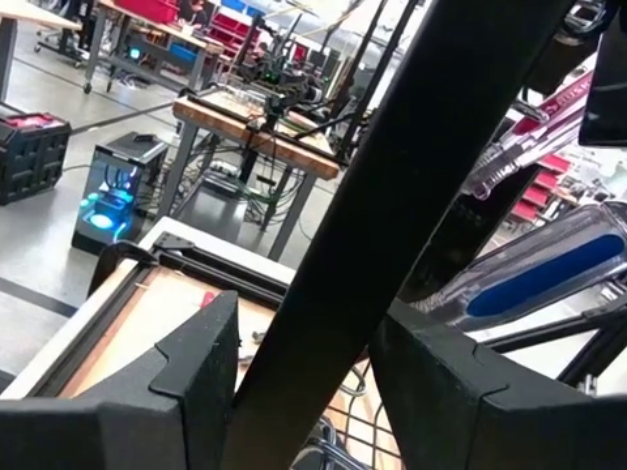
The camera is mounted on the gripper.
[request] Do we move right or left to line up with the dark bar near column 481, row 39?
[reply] right
